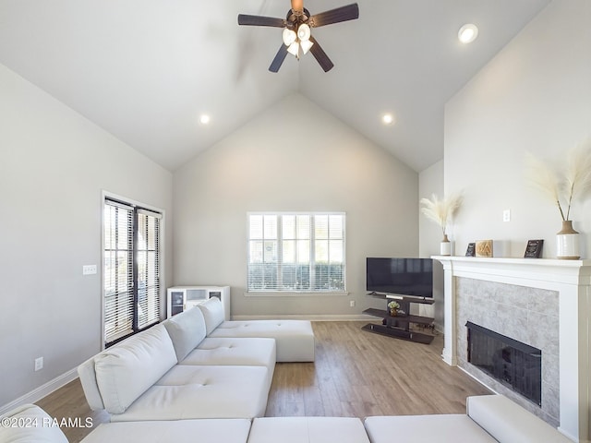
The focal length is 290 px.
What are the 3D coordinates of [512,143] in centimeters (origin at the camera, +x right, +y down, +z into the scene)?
(210, -76, 280)

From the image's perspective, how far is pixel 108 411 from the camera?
6.20 ft

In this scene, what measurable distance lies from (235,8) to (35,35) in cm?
192

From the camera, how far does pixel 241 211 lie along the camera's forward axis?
18.7ft

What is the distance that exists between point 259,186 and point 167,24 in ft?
10.3

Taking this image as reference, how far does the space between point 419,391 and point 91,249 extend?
4003mm

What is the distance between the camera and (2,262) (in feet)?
7.97

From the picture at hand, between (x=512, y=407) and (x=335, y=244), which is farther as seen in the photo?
(x=335, y=244)

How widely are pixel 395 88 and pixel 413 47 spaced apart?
0.70 metres

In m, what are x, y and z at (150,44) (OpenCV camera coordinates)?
(-1.51, -1.84, 3.01)

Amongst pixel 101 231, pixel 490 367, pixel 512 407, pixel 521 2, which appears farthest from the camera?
pixel 101 231

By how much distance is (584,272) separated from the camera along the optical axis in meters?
2.02

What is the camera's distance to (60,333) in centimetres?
299

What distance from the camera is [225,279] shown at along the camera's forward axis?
565cm

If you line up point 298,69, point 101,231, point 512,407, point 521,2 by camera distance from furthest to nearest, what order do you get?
point 298,69 > point 101,231 > point 521,2 > point 512,407

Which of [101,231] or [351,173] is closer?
[101,231]

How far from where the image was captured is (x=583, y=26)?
2121 mm

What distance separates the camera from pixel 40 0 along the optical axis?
2.18 meters

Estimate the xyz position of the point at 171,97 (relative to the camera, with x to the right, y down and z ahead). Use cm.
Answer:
(-166, -166, 386)

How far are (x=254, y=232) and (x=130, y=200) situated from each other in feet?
7.32

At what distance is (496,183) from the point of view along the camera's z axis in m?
3.00

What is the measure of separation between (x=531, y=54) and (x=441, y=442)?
3145 mm

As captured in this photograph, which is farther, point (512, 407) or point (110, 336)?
point (110, 336)
